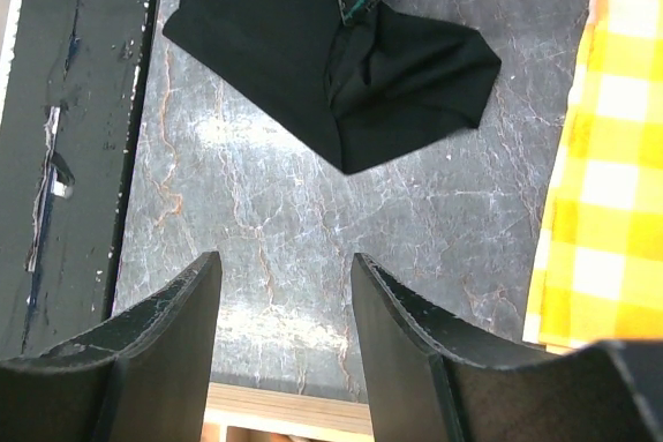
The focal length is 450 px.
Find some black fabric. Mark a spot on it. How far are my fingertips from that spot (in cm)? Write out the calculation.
Where the fingertips would meet: pixel (286, 269), depth ≈ 14.9 cm
Black fabric: pixel (369, 90), depth ≈ 29.2 cm
Forward = object depth - fingertip depth = 29.2 - 14.9 = 14.3 cm
Right of the fingertips ≈ 5.2 cm
Down from the fingertips ≈ -9.6 cm
Straight-line distance = √(forward² + right² + down²) = √(14.3² + 5.2² + (-9.6)²) = 18.0 cm
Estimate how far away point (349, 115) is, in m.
0.294
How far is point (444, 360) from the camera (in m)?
0.068
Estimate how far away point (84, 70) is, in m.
0.346
